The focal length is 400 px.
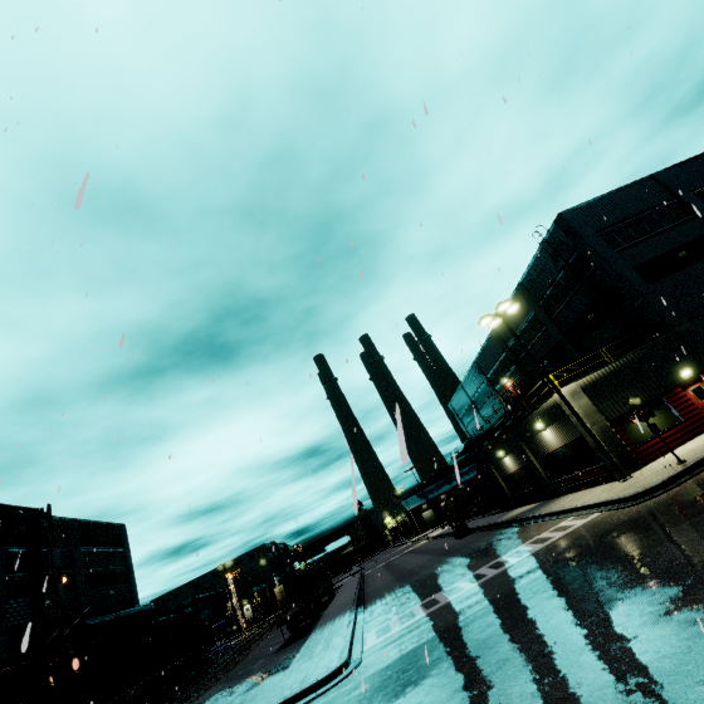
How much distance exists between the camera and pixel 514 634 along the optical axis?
29.5 ft

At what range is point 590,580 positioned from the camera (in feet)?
32.2

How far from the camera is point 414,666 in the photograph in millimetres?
10295

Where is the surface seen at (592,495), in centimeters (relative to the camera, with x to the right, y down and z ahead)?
(1135, 674, 1962)

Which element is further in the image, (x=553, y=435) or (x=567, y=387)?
(x=553, y=435)

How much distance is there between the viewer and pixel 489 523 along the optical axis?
3271 centimetres

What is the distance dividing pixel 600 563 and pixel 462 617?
427cm

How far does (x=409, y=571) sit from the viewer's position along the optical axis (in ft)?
107

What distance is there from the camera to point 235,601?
205 feet

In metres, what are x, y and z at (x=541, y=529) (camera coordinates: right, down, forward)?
(8.99, 8.42, 19.82)

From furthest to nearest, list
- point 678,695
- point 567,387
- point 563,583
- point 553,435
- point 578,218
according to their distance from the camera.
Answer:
point 578,218
point 553,435
point 567,387
point 563,583
point 678,695

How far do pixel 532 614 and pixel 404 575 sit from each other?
24800 mm

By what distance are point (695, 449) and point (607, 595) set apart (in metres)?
12.9

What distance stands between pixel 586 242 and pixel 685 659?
25828mm

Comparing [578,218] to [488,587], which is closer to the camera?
[488,587]

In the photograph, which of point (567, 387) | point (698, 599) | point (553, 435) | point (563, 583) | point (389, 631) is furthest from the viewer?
point (553, 435)

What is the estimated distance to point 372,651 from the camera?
13867 millimetres

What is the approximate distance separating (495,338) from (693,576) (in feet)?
118

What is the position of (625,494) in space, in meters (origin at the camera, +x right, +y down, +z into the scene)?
(10.29, 5.33, 15.68)

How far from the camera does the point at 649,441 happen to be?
67.7ft

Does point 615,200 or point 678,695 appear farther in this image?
point 615,200

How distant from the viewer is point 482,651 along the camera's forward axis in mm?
8984

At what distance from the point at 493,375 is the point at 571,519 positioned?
29201 mm
